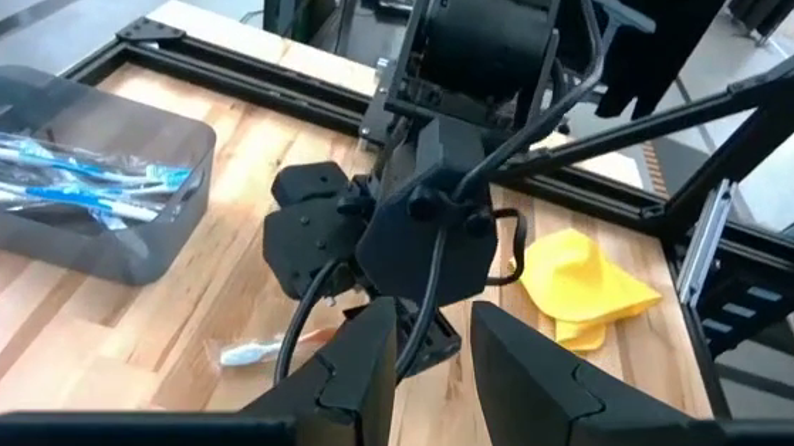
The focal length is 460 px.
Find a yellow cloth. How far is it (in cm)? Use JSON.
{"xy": [584, 291], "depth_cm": 47.6}
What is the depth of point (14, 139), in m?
0.36
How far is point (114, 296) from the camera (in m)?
0.37
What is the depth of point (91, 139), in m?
0.44
